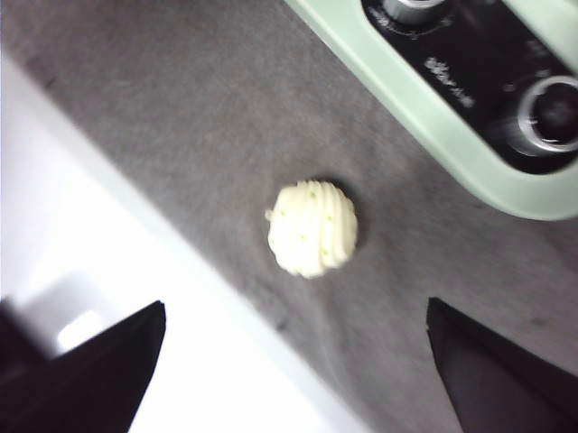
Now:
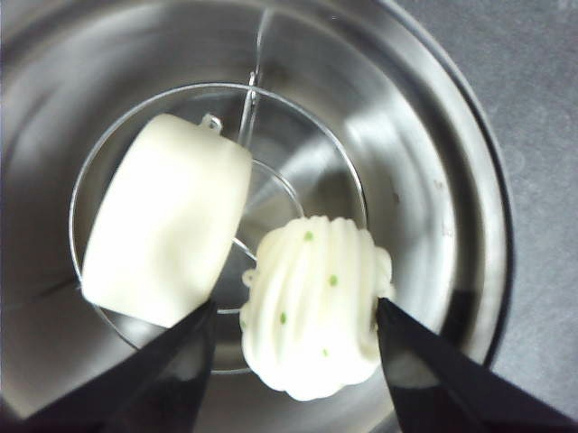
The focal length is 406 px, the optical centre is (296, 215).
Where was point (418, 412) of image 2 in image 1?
on the gripper
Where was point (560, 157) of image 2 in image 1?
out of view
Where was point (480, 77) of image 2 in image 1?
out of view
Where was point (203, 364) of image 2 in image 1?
on the gripper
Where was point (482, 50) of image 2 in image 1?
out of view
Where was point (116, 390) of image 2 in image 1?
on the gripper
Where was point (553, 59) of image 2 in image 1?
out of view
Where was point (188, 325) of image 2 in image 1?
on the gripper
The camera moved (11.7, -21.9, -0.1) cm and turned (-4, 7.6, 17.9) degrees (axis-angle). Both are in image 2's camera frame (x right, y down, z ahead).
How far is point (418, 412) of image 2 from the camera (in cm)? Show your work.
Same point in image 1: it moves with the camera, so can't triangulate
Estimated depth ≈ 9.2 cm
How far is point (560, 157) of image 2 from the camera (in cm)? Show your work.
Same point in image 1: out of view, so can't triangulate
Estimated depth ≈ 24.3 cm
